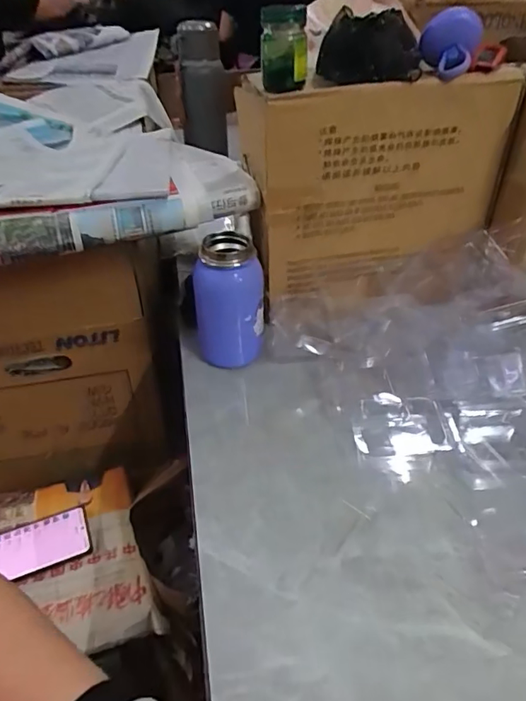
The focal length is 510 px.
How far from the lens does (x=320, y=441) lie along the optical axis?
504 millimetres

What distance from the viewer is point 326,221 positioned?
58.1 centimetres

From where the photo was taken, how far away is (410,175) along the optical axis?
1.891ft

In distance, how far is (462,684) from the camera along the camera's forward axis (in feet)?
1.111

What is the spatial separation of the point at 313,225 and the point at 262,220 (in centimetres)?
5.9

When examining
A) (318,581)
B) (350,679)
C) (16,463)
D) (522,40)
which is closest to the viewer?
(350,679)

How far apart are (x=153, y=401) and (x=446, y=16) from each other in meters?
0.711

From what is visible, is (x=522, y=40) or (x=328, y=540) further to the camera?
(x=522, y=40)

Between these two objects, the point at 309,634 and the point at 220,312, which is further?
the point at 220,312

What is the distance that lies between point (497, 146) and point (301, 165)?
0.758 feet

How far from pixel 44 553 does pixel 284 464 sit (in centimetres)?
41.7

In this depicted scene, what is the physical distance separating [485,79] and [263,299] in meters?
0.325

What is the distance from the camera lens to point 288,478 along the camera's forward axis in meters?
0.471

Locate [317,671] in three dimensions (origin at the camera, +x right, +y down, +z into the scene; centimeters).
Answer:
(3.7, 22.0, 34.8)

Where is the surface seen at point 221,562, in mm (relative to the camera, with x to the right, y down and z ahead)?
(-33, 170, 405)

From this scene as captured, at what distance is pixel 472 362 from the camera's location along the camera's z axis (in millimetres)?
566

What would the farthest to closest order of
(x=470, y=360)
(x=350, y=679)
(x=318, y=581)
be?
1. (x=470, y=360)
2. (x=318, y=581)
3. (x=350, y=679)

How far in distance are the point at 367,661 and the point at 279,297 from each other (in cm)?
40.0

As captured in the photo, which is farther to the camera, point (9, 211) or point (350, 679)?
point (9, 211)

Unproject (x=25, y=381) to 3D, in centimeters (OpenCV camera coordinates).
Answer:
(-34.1, 4.5, 72.7)

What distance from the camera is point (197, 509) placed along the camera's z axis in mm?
446

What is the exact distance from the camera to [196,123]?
104.8 centimetres

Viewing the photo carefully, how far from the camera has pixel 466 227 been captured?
61.6cm
